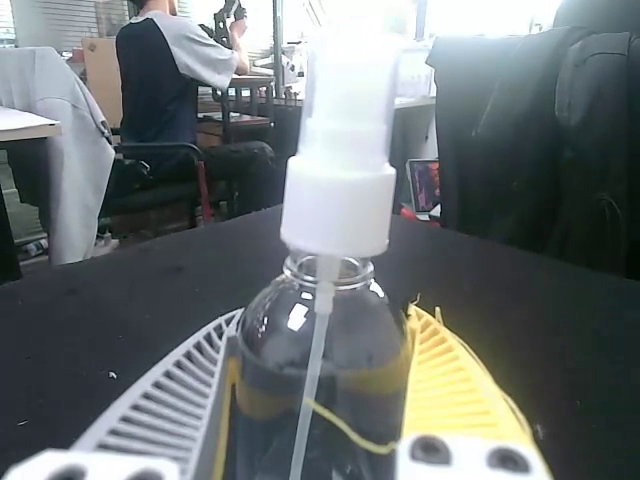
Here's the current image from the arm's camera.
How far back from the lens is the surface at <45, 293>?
31.1 centimetres.

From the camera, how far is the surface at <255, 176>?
172.2 centimetres.

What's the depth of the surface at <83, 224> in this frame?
125.0 centimetres.

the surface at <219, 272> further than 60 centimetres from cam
No.

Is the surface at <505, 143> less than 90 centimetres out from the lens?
Yes.

